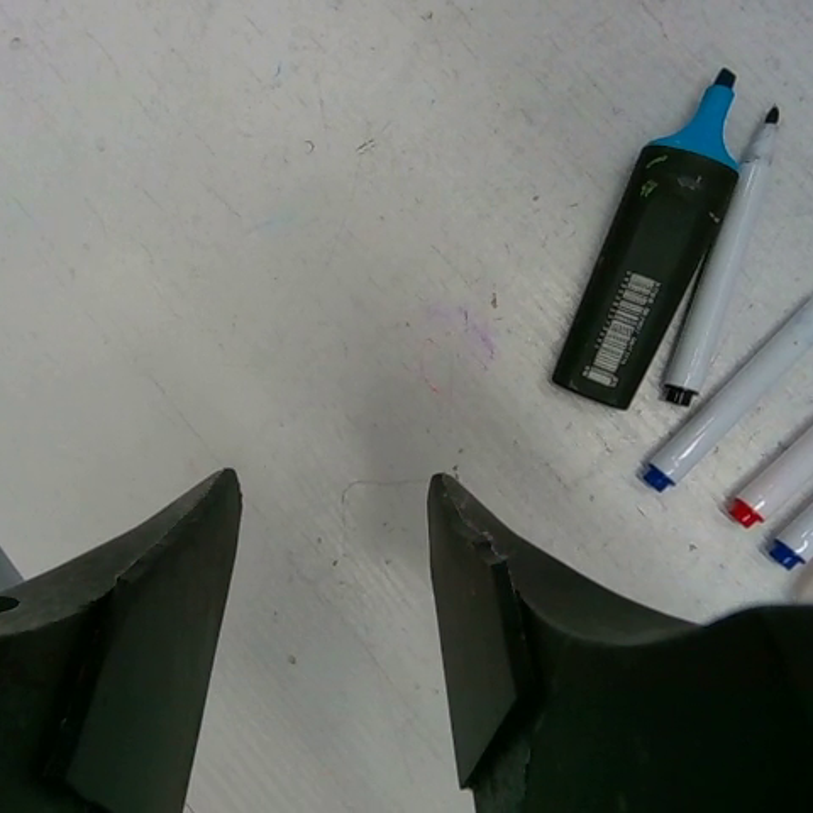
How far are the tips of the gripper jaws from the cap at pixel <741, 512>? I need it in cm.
The cap at pixel <741, 512> is 12.5 cm away.
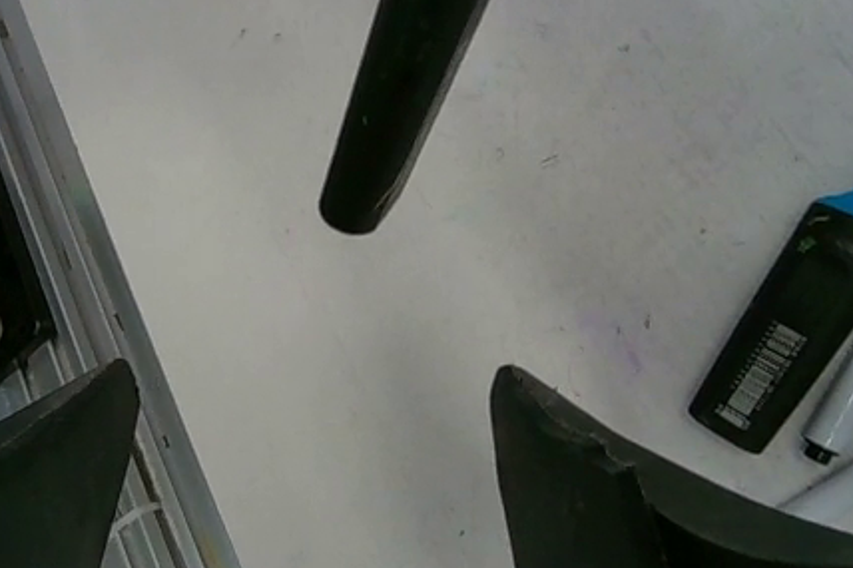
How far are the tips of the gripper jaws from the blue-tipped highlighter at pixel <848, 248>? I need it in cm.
The blue-tipped highlighter at pixel <848, 248> is 16.4 cm away.
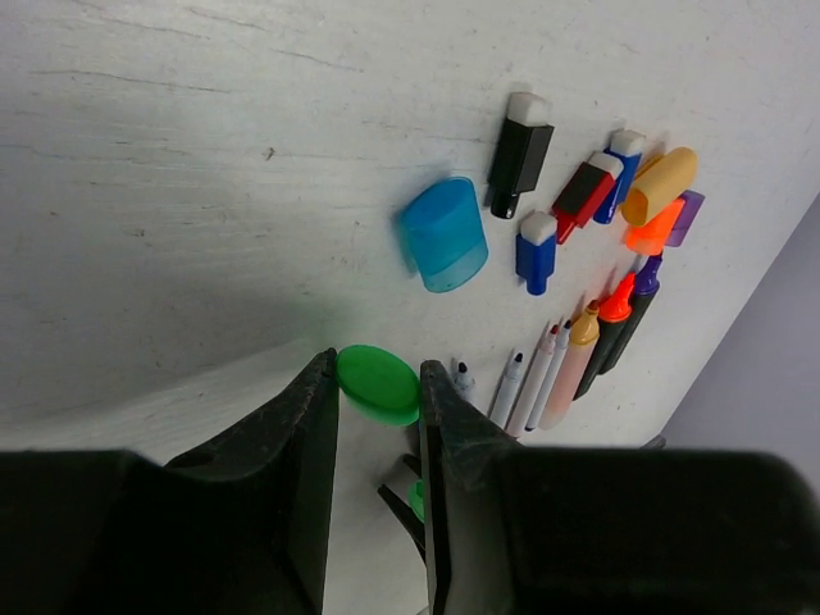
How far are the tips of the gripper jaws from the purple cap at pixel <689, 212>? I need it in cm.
The purple cap at pixel <689, 212> is 22.8 cm away.
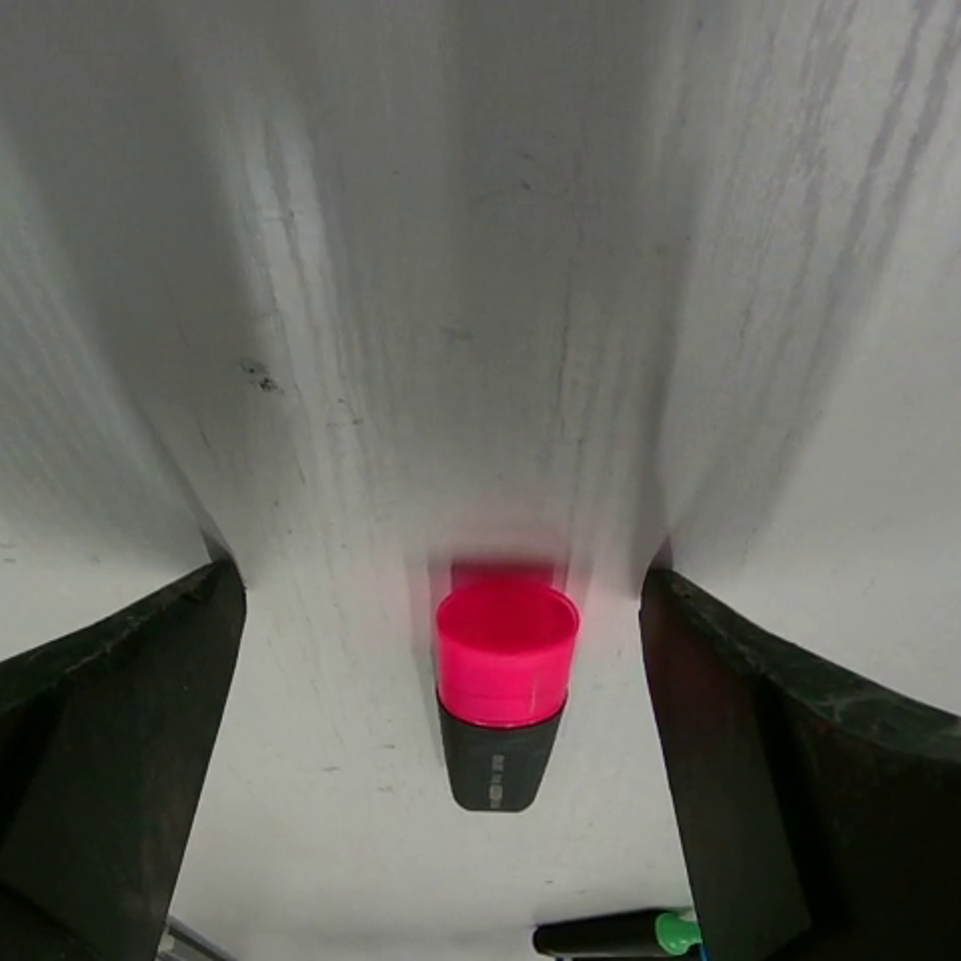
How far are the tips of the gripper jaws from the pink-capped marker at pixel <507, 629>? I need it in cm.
The pink-capped marker at pixel <507, 629> is 1.8 cm away.
